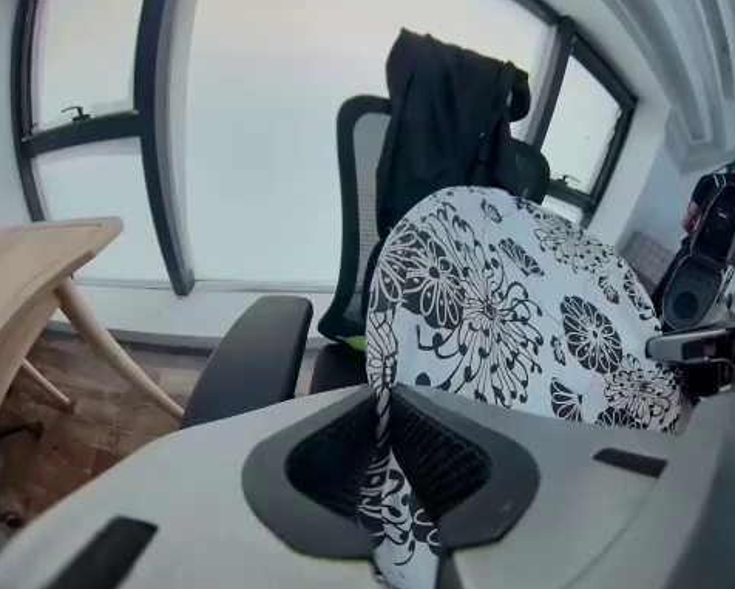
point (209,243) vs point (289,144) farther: point (209,243)
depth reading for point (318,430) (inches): 3
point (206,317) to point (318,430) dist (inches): 41
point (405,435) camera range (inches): 4
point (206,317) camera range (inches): 34
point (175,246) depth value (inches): 30
